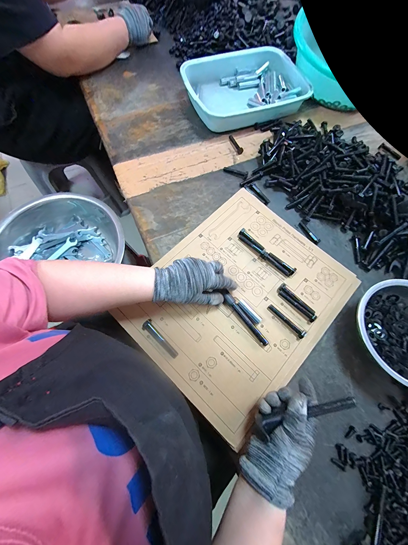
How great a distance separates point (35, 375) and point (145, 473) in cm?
11.9

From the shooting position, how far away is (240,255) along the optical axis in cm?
43.1

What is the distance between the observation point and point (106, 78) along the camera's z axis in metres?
0.64

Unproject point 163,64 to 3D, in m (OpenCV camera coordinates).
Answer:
(-0.131, -0.668, 0.690)

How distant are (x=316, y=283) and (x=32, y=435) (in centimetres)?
44.1

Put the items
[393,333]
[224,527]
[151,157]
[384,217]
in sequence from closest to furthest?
[224,527] → [393,333] → [384,217] → [151,157]

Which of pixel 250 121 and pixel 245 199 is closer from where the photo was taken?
pixel 245 199

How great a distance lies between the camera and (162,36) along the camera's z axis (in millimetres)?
762

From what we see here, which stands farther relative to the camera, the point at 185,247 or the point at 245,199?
the point at 245,199

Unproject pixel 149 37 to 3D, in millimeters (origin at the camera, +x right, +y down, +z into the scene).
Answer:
(-182, -787, 720)

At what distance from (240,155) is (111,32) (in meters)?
0.57

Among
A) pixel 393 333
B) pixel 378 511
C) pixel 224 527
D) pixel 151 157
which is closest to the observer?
pixel 224 527

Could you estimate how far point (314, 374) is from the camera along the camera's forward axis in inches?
14.69

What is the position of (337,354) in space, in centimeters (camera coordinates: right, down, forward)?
(24.3, 14.8, 38.9)

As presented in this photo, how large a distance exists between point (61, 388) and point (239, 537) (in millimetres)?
252

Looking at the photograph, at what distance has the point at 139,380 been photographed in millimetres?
241

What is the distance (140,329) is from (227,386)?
17.0 centimetres

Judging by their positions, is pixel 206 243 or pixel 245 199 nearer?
pixel 206 243

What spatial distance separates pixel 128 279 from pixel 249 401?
26.5 centimetres

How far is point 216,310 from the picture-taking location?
39.0 cm

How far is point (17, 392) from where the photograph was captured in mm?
143

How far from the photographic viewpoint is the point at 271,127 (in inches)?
22.74

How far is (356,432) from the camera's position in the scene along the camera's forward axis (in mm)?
342
